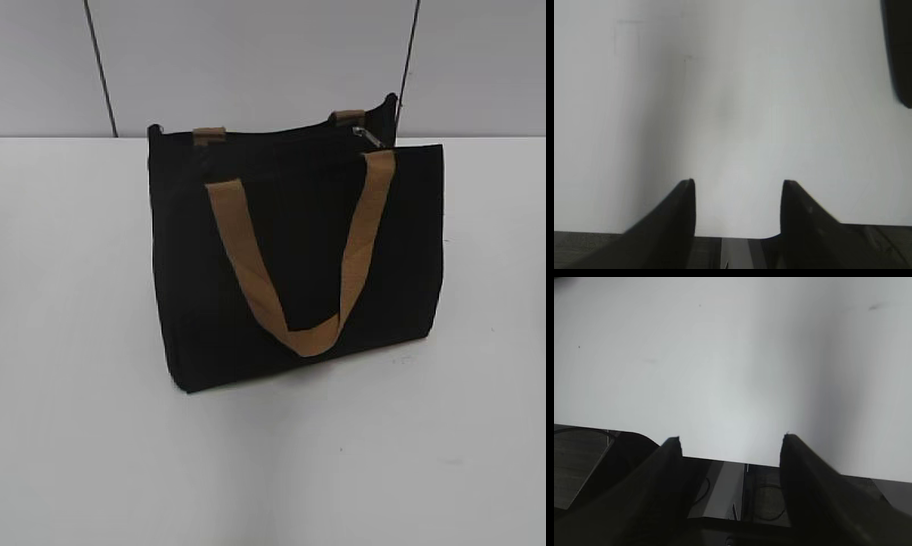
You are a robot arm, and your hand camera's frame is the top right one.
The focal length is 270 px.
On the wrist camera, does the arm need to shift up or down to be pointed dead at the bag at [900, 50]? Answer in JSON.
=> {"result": "up"}
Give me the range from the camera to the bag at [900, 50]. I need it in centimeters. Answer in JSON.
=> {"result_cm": 29.9}
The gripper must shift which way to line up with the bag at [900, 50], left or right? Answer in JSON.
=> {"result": "right"}
